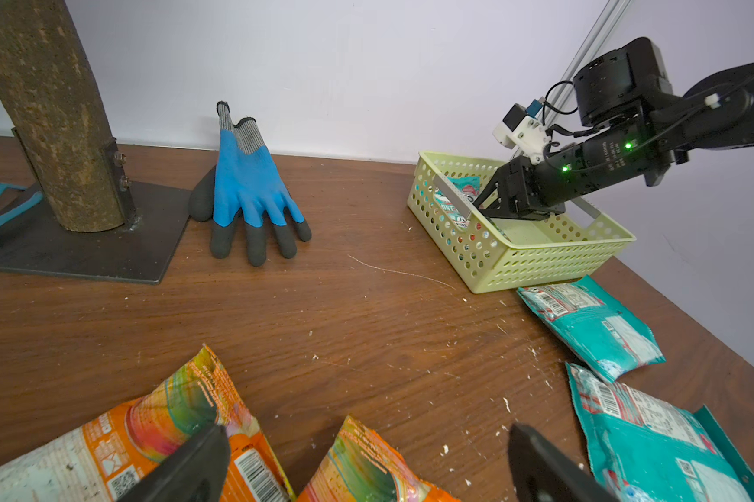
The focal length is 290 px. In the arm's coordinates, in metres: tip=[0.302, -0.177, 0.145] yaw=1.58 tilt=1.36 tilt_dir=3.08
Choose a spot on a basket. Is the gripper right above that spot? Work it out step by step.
Basket: at (506, 254)
Where the gripper would land: below the picture
Gap right in the picture ~ 0.181 m
Gap up in the picture ~ 0.215 m
Picture right, in the arm's axes = (cos(yaw), sin(yaw)) = (cos(1.58), sin(1.58)) = (-0.009, 1.000)
Picture up, in the arm's axes = (-sin(yaw), cos(yaw)) = (-1.000, -0.009)
Move = gap right * picture right + gap up * picture up = 0.181 * (-0.009, 1.000) + 0.215 * (-1.000, -0.009) = (-0.217, 0.179) m
Target = tip + move = (0.302, -0.177) + (-0.217, 0.179) = (0.085, 0.002) m
Length of the move = sqrt((-0.217)**2 + 0.179**2) = 0.281 m
Lined up (within 0.02 m)? 0.281 >= 0.02, so no
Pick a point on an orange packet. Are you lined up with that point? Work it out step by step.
Orange packet: at (93, 463)
Where the gripper would land: below the picture
Gap right in the picture ~ -0.119 m
Gap up in the picture ~ 0.016 m
Picture right, in the arm's axes = (cos(yaw), sin(yaw)) = (cos(1.58), sin(1.58)) = (-0.009, 1.000)
Picture up, in the arm's axes = (-sin(yaw), cos(yaw)) = (-1.000, -0.009)
Move = gap right * picture right + gap up * picture up = -0.119 * (-0.009, 1.000) + 0.016 * (-1.000, -0.009) = (-0.015, -0.119) m
Target = tip + move = (0.302, -0.177) + (-0.015, -0.119) = (0.287, -0.296) m
Length of the move = sqrt((-0.015)**2 + (-0.119)**2) = 0.120 m
Lined up (within 0.02 m)? 0.120 >= 0.02, so no
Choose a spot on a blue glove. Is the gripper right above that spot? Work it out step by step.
Blue glove: at (243, 185)
Where the gripper would land: below the picture
Gap right in the picture ~ -0.121 m
Gap up in the picture ~ 0.281 m
Picture right, in the arm's axes = (cos(yaw), sin(yaw)) = (cos(1.58), sin(1.58)) = (-0.009, 1.000)
Picture up, in the arm's axes = (-sin(yaw), cos(yaw)) = (-1.000, -0.009)
Move = gap right * picture right + gap up * picture up = -0.121 * (-0.009, 1.000) + 0.281 * (-1.000, -0.009) = (-0.280, -0.124) m
Target = tip + move = (0.302, -0.177) + (-0.280, -0.124) = (0.022, -0.301) m
Length of the move = sqrt((-0.280)**2 + (-0.124)**2) = 0.306 m
Lined up (within 0.02 m)? 0.306 >= 0.02, so no
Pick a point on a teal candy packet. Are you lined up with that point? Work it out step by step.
Teal candy packet: at (598, 327)
Where the gripper would land: below the picture
Gap right in the picture ~ 0.324 m
Gap up in the picture ~ 0.184 m
Picture right, in the arm's axes = (cos(yaw), sin(yaw)) = (cos(1.58), sin(1.58)) = (-0.009, 1.000)
Picture up, in the arm's axes = (-sin(yaw), cos(yaw)) = (-1.000, -0.009)
Move = gap right * picture right + gap up * picture up = 0.324 * (-0.009, 1.000) + 0.184 * (-1.000, -0.009) = (-0.187, 0.322) m
Target = tip + move = (0.302, -0.177) + (-0.187, 0.322) = (0.115, 0.145) m
Length of the move = sqrt((-0.187)**2 + 0.322**2) = 0.372 m
Lined up (within 0.02 m)? 0.372 >= 0.02, so no
